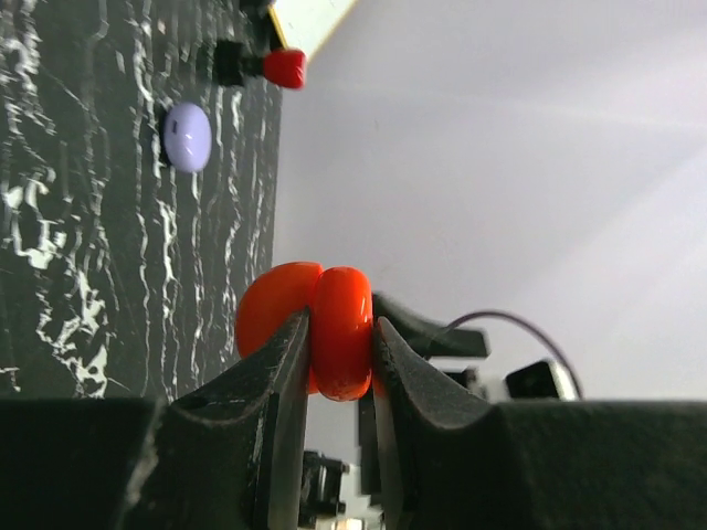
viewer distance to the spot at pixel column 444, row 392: 0.080 m
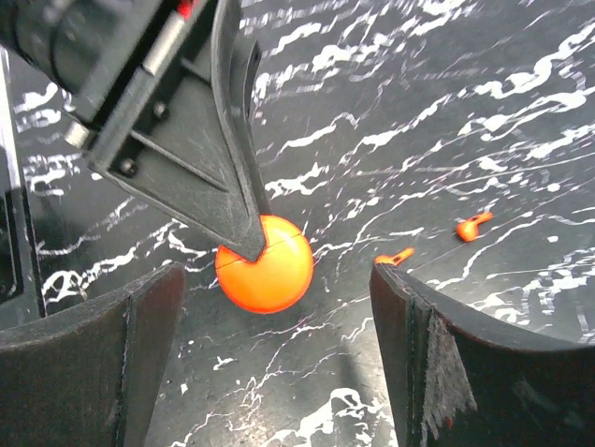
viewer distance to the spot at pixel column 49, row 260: 0.344 m
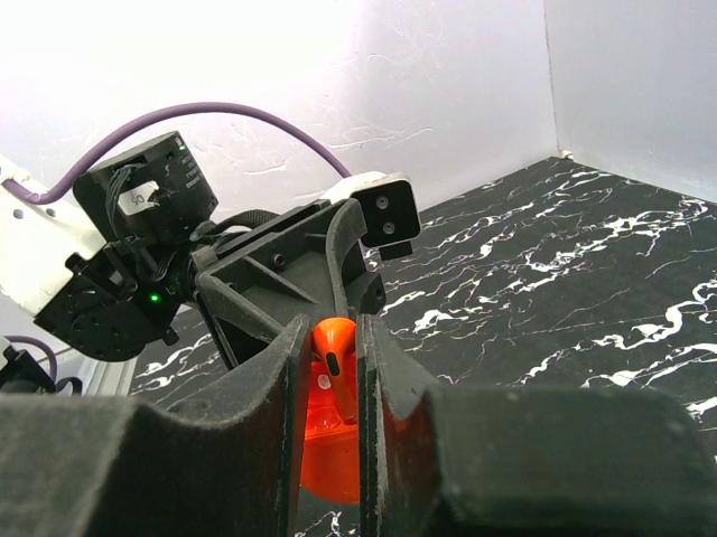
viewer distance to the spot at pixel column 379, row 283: 0.274 m
